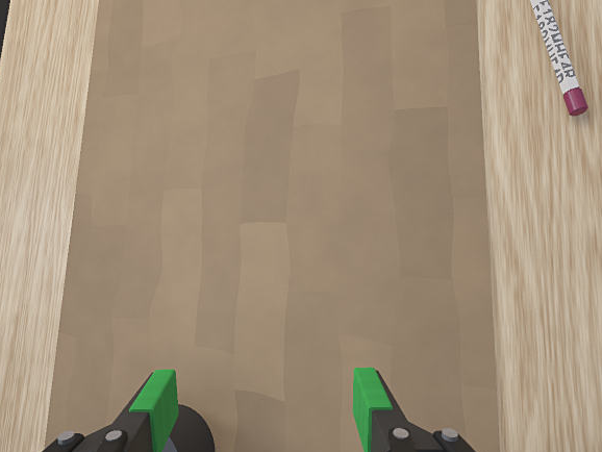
Along the gripper's pointing direction, the pencil lies ahead of the fingertips by 7.8 centimetres.
Along the gripper's own axes, the surface at (569, 156) is offset from the fingertips by 16.3 centimetres right, 10.1 centimetres up and 6.6 centimetres forward.
The gap between the jaw tips and the surface at (385, 267) is about 10.5 centimetres.
